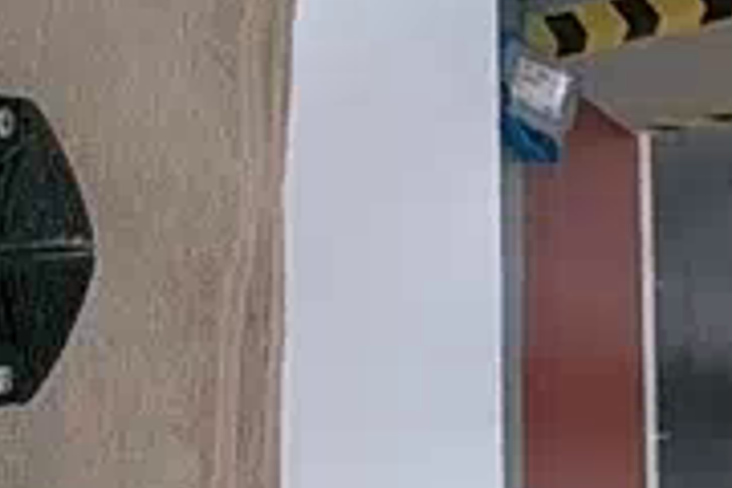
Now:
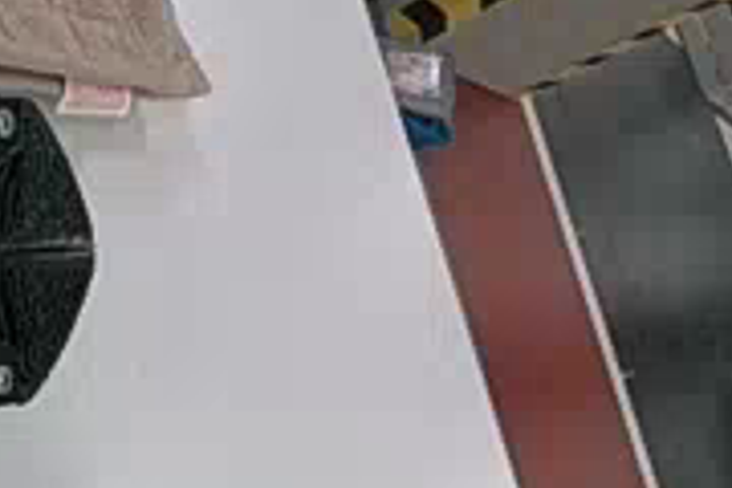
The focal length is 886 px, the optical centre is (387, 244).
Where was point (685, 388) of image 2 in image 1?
[717, 463]
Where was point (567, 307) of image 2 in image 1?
[623, 353]
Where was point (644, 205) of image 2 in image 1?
out of view
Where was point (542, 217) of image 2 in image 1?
[626, 258]
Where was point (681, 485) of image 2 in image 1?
out of view
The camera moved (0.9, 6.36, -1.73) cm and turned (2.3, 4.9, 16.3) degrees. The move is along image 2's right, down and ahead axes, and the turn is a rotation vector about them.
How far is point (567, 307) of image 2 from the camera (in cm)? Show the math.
Same point in image 1: (623, 353)
Lens distortion: small
Corrected for the turn = (623, 353) rotated by (-2.3, -4.9, -16.3) degrees = (571, 327)
Disparity in y = 327 - 307 = 20 px
Pixels from centre = 327 - 244 = 83 px
Depth = (focal length · move down - pixels from centre · move ahead) / disparity = (886 · 6.36 - 83 · (-1.73)) / 20 = (5634.96 - (-143.59)) / 20 = 5778.55 / 20 = 288.9 cm
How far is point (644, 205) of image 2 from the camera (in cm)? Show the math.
Same point in image 1: out of view, so can't triangulate
Depth by eye ≈ 405.2 cm
